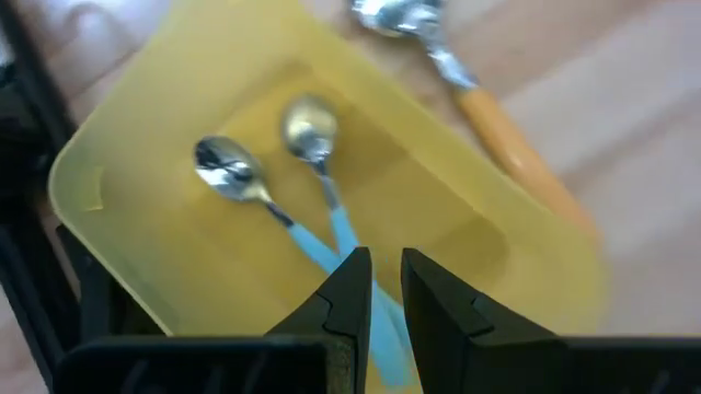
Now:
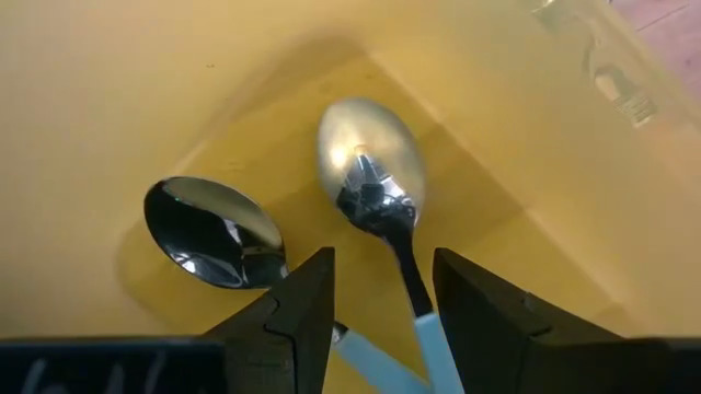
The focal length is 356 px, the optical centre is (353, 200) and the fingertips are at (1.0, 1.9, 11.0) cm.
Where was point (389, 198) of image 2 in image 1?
[320, 148]
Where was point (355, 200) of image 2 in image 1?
[302, 150]
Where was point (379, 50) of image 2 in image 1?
[317, 66]
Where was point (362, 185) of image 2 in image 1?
[306, 142]
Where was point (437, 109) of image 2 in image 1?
[351, 96]
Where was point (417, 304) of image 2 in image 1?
[330, 203]
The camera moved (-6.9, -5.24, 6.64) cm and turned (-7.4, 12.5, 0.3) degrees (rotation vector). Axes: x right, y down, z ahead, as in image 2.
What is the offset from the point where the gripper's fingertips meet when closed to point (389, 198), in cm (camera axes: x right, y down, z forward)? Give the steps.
Match in image 1: (320, 148)
Lens distortion: small
Without the rotation = (320, 148) rotated by (7.4, -12.5, -0.3) degrees = (236, 96)
Shift in x = 236 − 389 = -153 px
Pixels from centre = 236 − 353 = -117 px
Depth = (focal length × move right − pixels from centre × move ahead) / shift = (356 × (-6.9) − (-117) × 6.64) / (-153) = (-2456.4 − (-776.88)) / (-153) = -1679.52 / (-153) = 11.0 cm
Right of the camera = (x − centre x) × depth / focal length = (389 − 353) × 11.0 / 356 = 1.1 cm
Down from the camera = (y − centre y) × depth / focal length = (198 − 200) × 11.0 / 356 = -0.1 cm
From the fingertips = (right, down, depth) − fingertips = (1.1, -0.1, 11.0) − (1.0, 1.9, 11.0) = (0.1, -2.0, 0.0) cm
Would the fingertips close on that exact spot? no
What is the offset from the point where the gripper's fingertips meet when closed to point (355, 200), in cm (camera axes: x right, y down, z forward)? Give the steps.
Match in image 1: (302, 150)
Lens distortion: small
Without the rotation = (302, 150) rotated by (7.4, -12.5, -0.3) degrees = (216, 98)
Shift in x = 216 − 355 = -139 px
Pixels from centre = 216 − 353 = -137 px
Depth = (focal length × move right − pixels from centre × move ahead) / shift = (356 × (-6.9) − (-137) × 6.64) / (-139) = (-2456.4 − (-909.68)) / (-139) = -1546.72 / (-139) = 11.1 cm
Right of the camera = (x − centre x) × depth / focal length = (355 − 353) × 11.1 / 356 = 0.1 cm
Down from the camera = (y − centre y) × depth / focal length = (200 − 200) × 11.1 / 356 = 0.0 cm
From the fingertips = (right, down, depth) − fingertips = (0.1, 0.0, 11.1) − (1.0, 1.9, 11.0) = (-0.9, -1.9, 0.1) cm
Would the fingertips close on that exact spot? maybe
